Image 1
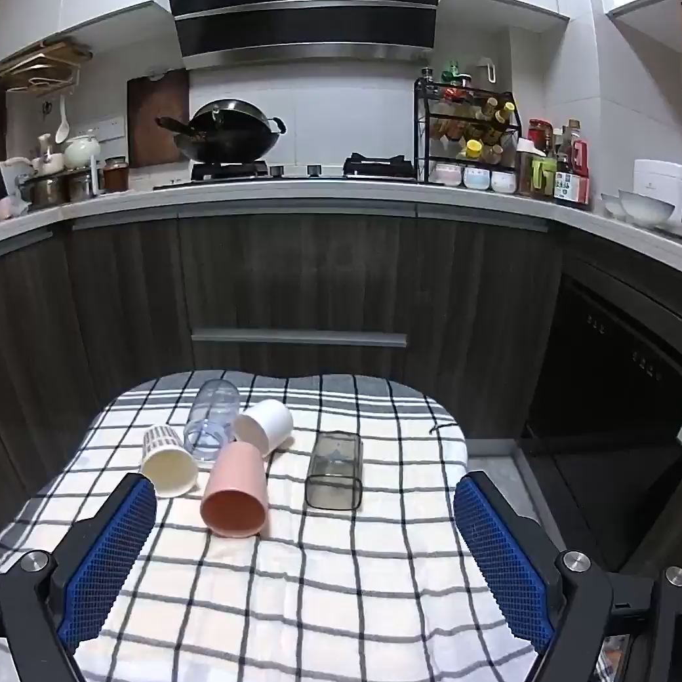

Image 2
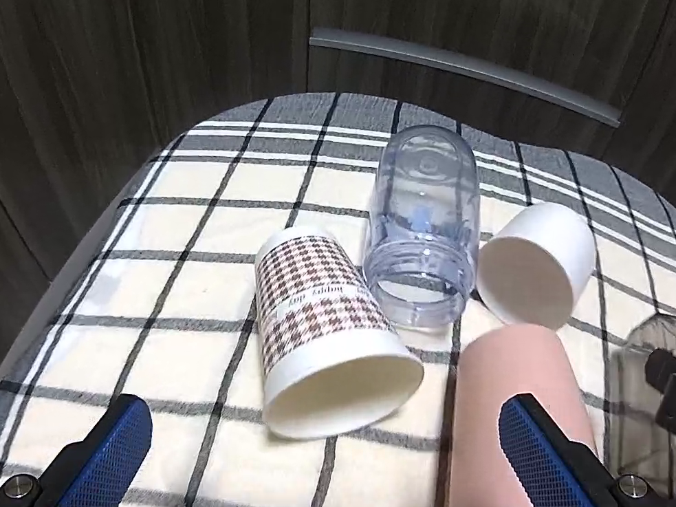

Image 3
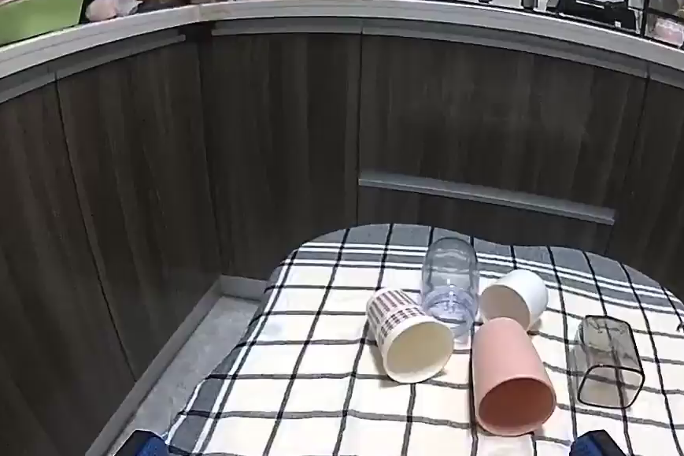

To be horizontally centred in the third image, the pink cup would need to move left.
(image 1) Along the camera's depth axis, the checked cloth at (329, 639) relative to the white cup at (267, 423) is closer.
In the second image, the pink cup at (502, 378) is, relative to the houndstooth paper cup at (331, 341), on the right.
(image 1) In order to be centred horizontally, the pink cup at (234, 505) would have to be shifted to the right.
